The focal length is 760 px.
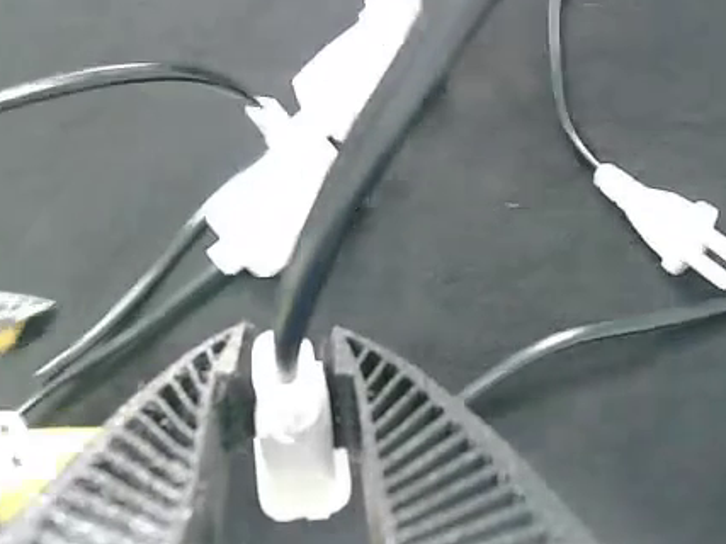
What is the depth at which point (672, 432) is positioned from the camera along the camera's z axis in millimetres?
220

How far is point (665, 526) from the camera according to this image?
0.692 feet

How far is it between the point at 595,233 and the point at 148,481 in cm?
18.9

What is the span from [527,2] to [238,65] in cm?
11.5

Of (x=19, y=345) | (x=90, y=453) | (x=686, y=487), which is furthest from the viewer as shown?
(x=19, y=345)

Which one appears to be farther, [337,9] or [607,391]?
[337,9]

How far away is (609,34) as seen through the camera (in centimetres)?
27.8

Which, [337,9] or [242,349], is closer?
[242,349]

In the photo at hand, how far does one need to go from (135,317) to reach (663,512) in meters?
0.180

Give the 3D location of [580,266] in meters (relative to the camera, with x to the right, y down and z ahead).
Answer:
(0.070, -0.002, 0.245)

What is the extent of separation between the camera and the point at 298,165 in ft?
0.853

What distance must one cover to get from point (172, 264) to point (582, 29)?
0.565 feet

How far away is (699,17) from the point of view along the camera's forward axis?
274 mm

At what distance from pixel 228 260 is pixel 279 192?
29 mm

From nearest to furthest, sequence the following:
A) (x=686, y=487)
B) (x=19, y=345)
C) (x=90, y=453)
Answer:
(x=90, y=453)
(x=686, y=487)
(x=19, y=345)

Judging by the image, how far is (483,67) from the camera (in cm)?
28.3

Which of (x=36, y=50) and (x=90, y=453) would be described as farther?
(x=36, y=50)

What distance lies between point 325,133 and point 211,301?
0.071 metres

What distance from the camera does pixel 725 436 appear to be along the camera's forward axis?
0.712ft

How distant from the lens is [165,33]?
31.9cm

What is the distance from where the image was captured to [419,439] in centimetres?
10.2

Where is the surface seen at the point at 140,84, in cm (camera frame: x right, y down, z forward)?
(-9.0, -7.6, 31.1)

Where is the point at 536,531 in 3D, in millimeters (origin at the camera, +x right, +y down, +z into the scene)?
(19, 29, 86)
